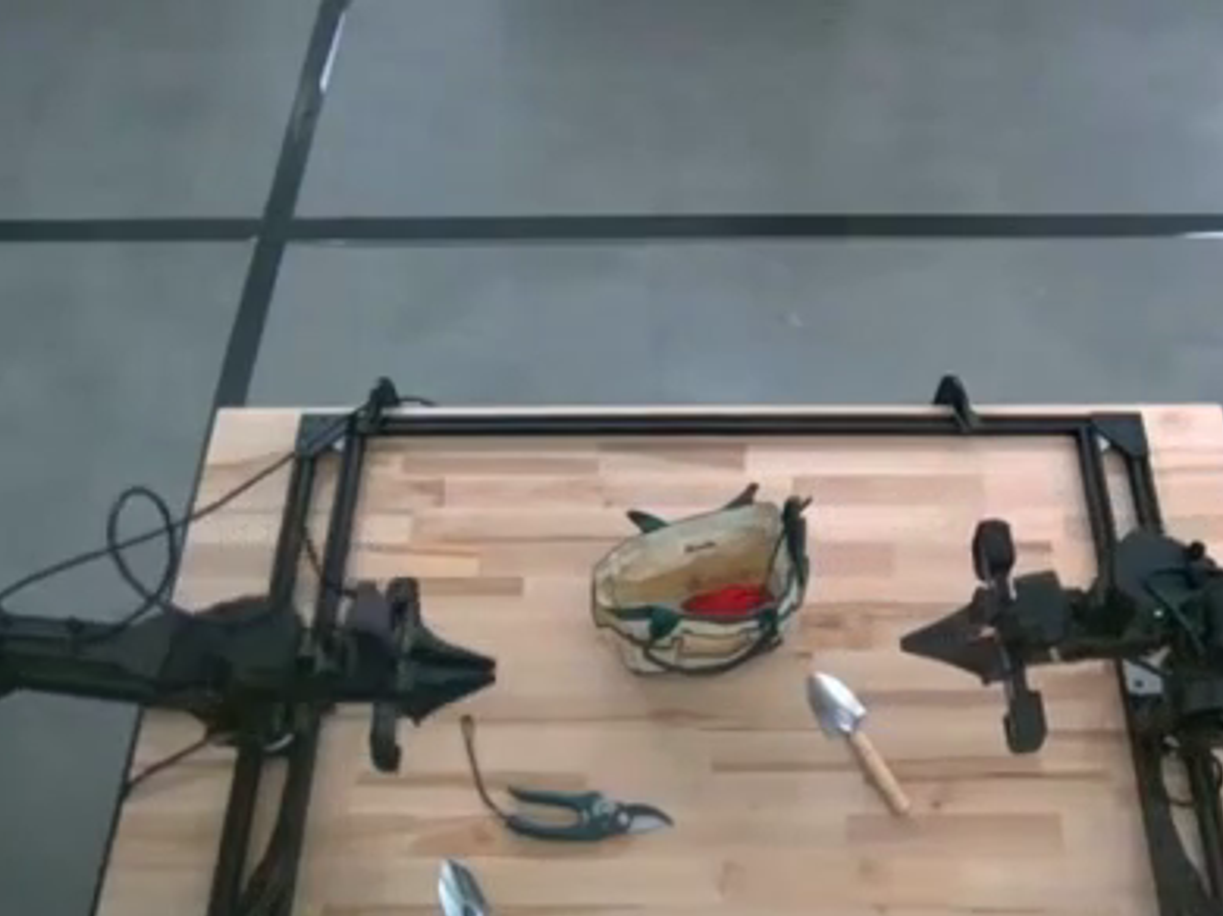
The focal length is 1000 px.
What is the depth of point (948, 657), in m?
0.828
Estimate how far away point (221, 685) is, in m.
0.801
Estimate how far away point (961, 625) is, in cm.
82.2
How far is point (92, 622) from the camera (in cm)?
83.2
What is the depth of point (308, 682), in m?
0.838
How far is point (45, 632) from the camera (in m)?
0.823
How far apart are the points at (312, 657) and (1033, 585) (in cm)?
58.8
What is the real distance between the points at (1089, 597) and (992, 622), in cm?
7.8
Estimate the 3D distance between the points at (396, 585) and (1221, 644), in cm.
69.4
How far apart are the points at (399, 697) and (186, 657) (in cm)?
17.5
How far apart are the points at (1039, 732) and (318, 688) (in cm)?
58.7
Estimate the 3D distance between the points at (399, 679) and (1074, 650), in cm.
54.4
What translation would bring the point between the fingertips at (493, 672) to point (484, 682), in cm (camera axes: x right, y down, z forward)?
-0.5, 0.7, -1.5
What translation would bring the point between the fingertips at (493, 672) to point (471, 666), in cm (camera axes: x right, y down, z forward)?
-2.0, -0.6, 0.1
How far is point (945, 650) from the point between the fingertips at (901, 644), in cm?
3.7
